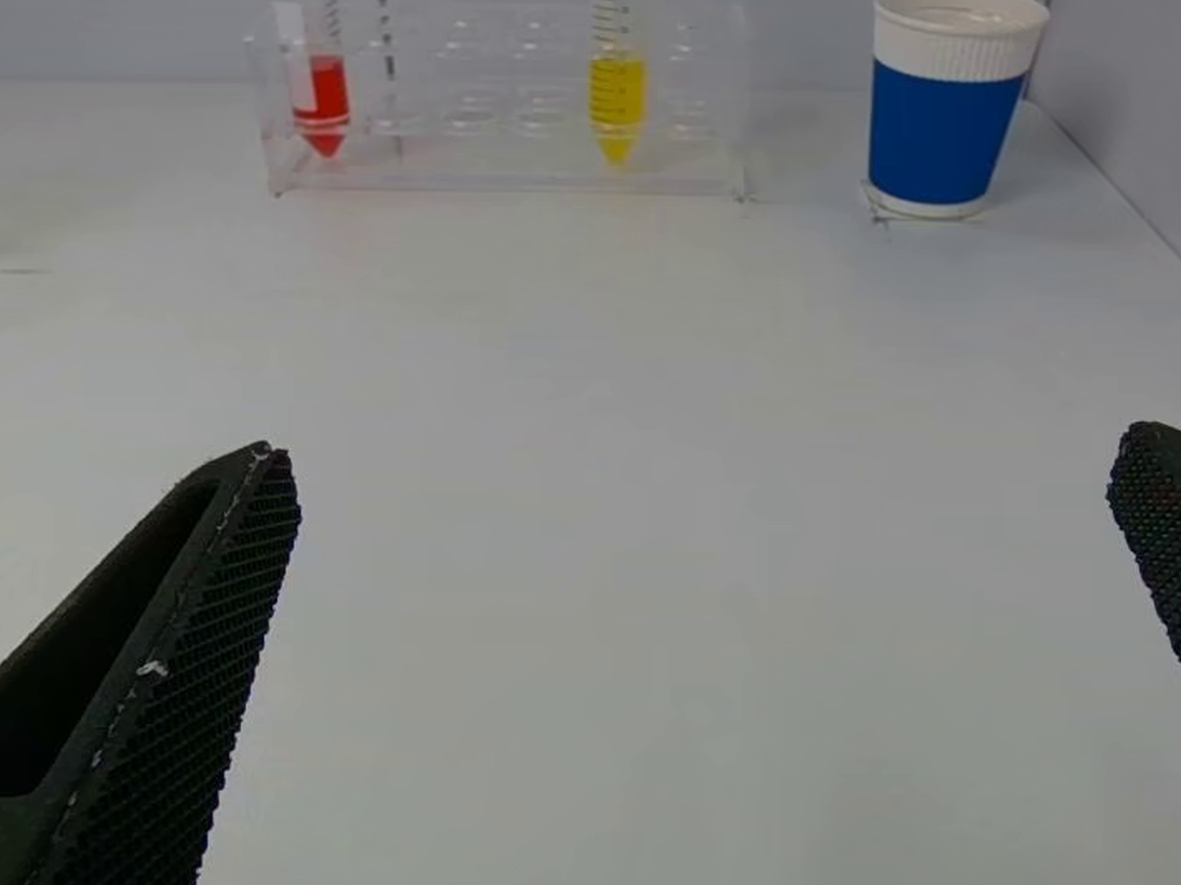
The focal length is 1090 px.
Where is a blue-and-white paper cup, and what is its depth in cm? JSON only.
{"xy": [955, 35], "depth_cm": 46.1}
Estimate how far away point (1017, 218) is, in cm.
52.8
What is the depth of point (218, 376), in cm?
40.6
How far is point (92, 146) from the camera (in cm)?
58.7
